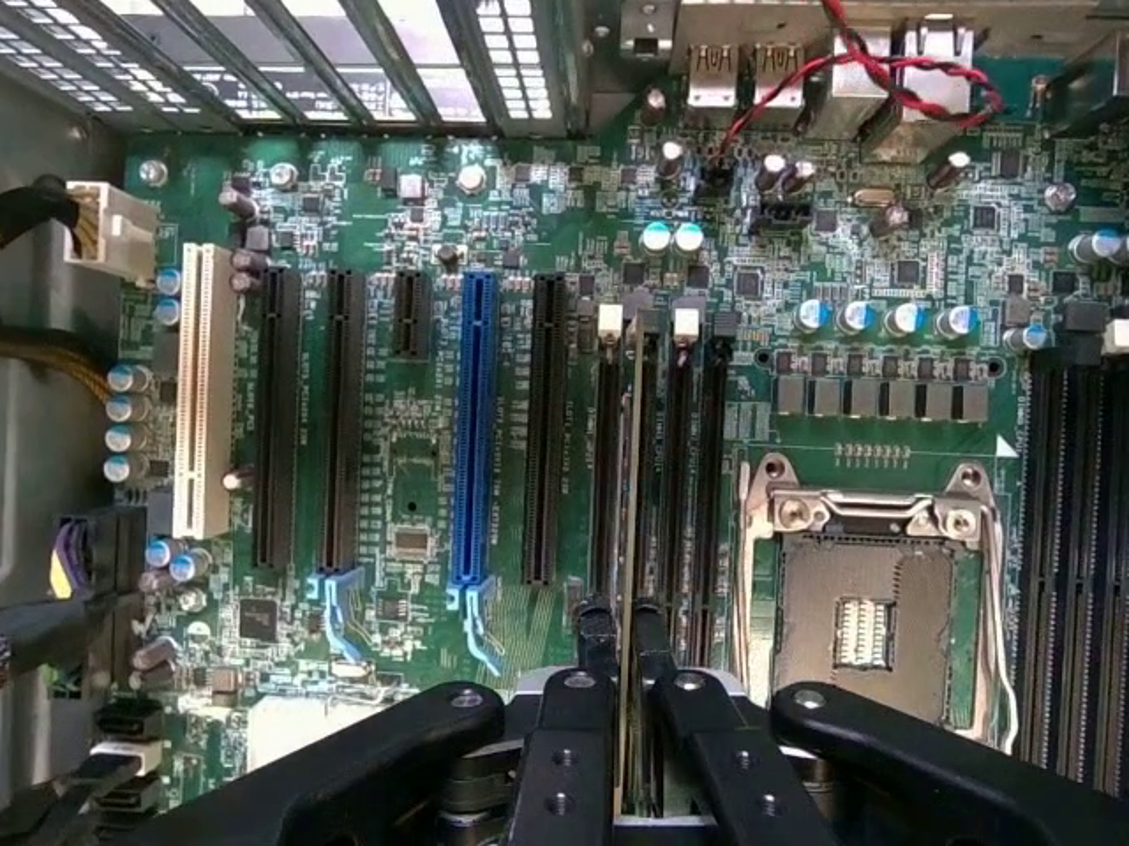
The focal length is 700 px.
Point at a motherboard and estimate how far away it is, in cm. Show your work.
Location: (487, 383)
Endpoints: (107, 463), (1031, 403)
Size in the image = √((1031 - 107)² + (463 - 403)²) = 926 px
Physical size ≈ 27.3 cm
Distance = focal length · physical size / size in the image = 700 · 27.3 / 926 = 20.6 cm
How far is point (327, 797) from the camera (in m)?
0.079
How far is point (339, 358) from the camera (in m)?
0.206
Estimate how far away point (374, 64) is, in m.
0.170
